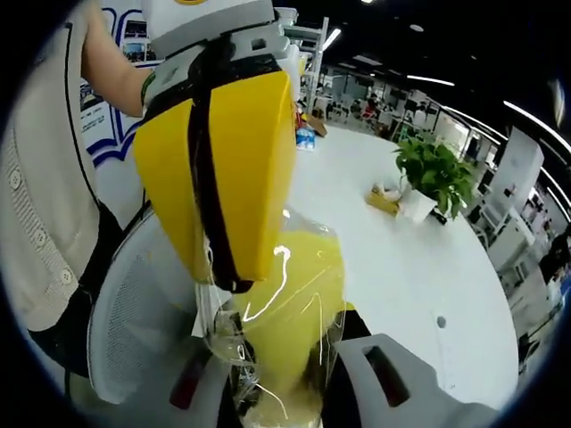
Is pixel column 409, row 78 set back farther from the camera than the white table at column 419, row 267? yes
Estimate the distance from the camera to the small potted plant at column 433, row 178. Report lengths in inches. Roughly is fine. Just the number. 18
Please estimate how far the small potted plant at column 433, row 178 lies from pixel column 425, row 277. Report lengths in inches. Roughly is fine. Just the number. 12
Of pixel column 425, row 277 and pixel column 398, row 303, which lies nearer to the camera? pixel column 398, row 303
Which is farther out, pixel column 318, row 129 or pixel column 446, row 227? pixel column 318, row 129
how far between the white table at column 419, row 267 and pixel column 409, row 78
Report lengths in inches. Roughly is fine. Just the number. 231
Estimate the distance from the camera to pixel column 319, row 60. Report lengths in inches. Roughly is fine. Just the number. 62
